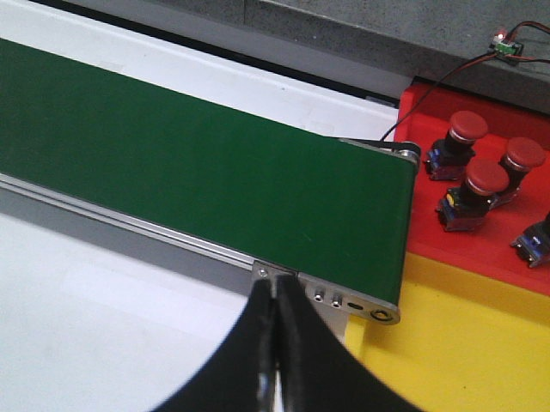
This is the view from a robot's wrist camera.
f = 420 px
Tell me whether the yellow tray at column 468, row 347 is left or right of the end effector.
right
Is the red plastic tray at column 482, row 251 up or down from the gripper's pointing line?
down
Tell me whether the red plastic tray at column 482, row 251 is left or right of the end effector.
right
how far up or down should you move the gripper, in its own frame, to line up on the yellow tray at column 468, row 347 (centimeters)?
down 17.8 cm
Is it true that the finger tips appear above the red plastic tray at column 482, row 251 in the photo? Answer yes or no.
no
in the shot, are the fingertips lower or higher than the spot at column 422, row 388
higher
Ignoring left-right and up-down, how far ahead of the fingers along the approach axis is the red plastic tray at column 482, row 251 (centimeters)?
28.2 cm
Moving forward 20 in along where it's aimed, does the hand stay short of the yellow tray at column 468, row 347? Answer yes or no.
no
